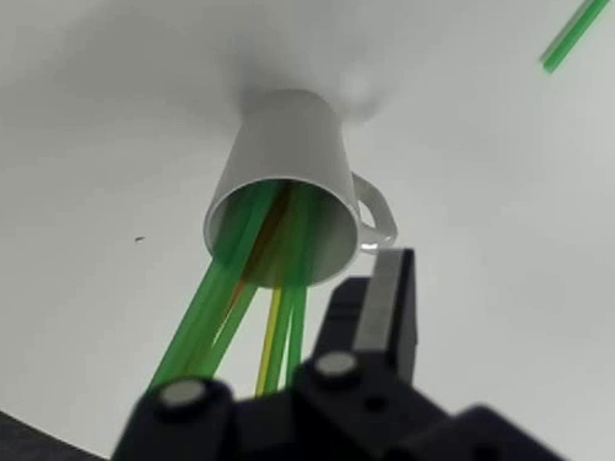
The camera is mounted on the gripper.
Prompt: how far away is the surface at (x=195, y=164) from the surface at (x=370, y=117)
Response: 121mm

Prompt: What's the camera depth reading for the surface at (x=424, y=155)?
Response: 574mm

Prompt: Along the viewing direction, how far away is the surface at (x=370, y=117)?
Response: 556mm

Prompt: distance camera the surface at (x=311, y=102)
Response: 538mm

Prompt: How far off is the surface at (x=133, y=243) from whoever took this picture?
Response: 632mm

